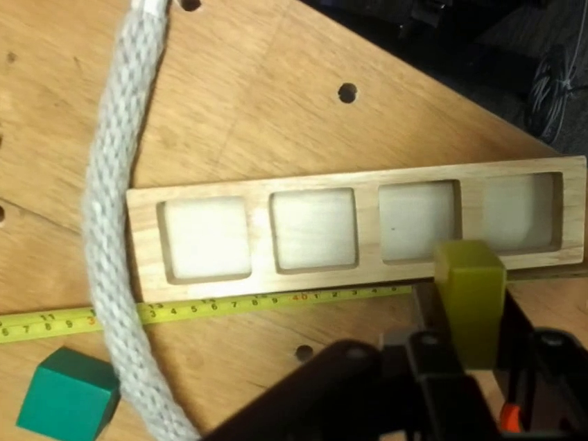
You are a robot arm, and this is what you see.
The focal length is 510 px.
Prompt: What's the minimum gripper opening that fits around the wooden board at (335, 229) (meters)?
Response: 0.053 meters

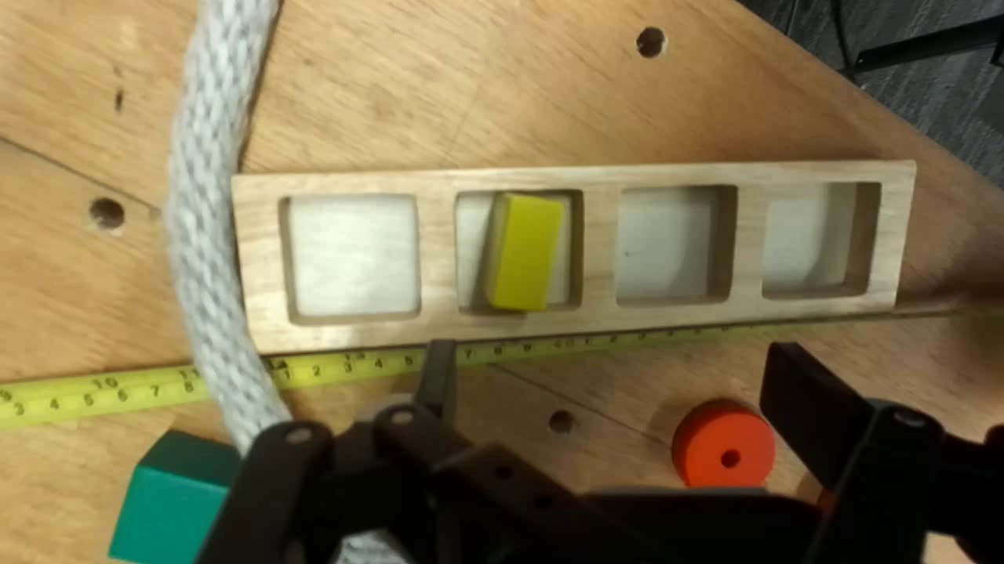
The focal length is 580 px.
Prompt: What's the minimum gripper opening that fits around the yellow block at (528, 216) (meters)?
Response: 0.020 meters

